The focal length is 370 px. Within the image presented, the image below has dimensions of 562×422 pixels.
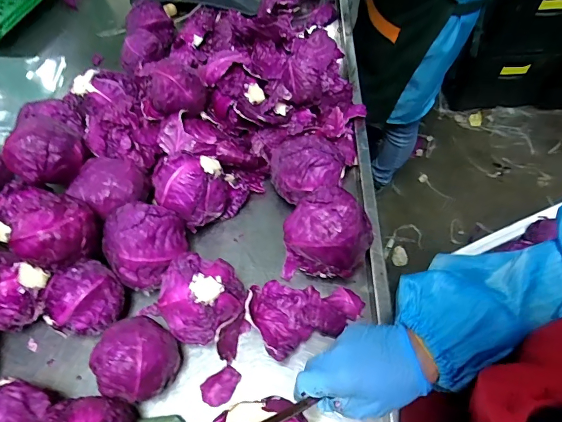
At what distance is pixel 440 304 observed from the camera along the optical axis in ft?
1.064

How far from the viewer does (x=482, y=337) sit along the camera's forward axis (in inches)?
11.80

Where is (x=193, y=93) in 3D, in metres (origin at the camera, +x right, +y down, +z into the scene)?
(-0.148, -0.198, 0.630)

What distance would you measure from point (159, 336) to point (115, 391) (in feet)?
0.246

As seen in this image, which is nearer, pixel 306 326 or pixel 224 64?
pixel 306 326

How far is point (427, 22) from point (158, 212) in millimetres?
750

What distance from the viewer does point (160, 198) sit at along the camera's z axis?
21.91 inches

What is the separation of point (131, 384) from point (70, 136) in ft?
1.203

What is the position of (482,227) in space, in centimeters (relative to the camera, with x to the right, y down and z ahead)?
(79.3, 6.3, 146.4)

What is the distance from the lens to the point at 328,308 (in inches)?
20.90

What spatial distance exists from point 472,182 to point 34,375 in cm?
163.6

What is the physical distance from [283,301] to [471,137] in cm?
153.9

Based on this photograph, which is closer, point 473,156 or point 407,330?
point 407,330

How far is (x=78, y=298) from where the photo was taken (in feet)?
1.586

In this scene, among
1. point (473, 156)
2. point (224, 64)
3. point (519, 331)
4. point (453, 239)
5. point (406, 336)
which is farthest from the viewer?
point (473, 156)

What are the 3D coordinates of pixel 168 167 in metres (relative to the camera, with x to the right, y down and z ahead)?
(-0.171, -0.066, 0.567)

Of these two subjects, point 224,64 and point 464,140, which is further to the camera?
point 464,140

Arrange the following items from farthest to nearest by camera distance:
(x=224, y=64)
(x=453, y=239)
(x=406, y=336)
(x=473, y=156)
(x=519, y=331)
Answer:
(x=473, y=156)
(x=453, y=239)
(x=224, y=64)
(x=406, y=336)
(x=519, y=331)

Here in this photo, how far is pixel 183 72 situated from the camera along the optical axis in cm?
61.7

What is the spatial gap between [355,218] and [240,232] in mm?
209

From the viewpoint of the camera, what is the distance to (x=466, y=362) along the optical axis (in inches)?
11.73

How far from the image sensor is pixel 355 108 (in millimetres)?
689

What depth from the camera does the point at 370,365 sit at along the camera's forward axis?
314 millimetres
